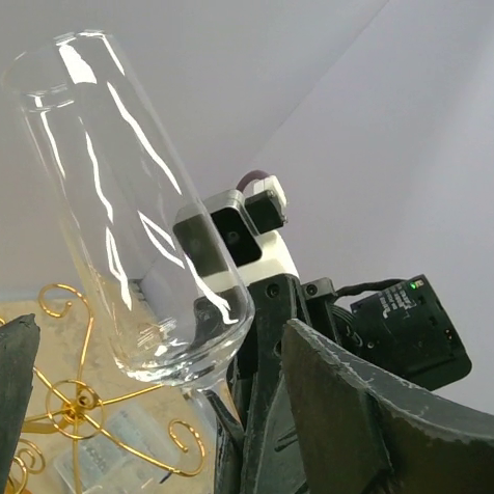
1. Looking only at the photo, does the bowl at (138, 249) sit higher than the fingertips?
yes
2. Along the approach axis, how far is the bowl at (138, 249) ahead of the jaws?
0.8 inches
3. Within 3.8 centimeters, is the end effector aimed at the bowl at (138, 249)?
yes
